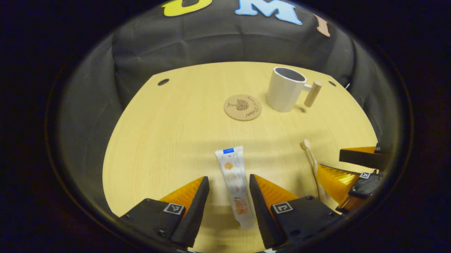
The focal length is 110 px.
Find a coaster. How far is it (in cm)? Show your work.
Pixel: (241, 104)
Edge pixels: (223, 107), (261, 107)
Size in the image = 261 - 223 = 38 px
True size ≈ 9.7 cm
Distance from the camera = focal length · true size / size in the image = 110 · 9.7 / 38 = 28.1 cm
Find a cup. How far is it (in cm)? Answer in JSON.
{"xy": [287, 83], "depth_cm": 19.3}
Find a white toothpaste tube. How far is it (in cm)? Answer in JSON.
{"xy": [230, 158], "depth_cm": 18.4}
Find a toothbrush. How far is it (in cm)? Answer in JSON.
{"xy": [306, 143], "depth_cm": 18.8}
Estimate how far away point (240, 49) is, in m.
0.544
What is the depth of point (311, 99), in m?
0.208
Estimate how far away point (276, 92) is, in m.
0.233
